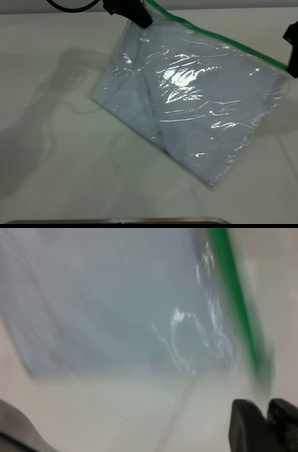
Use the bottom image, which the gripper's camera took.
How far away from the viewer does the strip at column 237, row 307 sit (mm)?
about 235 millimetres
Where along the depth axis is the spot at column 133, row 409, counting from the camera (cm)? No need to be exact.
about 28 centimetres
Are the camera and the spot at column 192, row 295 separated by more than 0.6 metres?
nope
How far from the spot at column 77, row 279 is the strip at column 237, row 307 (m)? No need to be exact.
about 0.14 metres
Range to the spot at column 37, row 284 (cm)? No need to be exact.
about 26 centimetres
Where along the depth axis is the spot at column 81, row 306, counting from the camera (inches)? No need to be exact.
about 10 inches
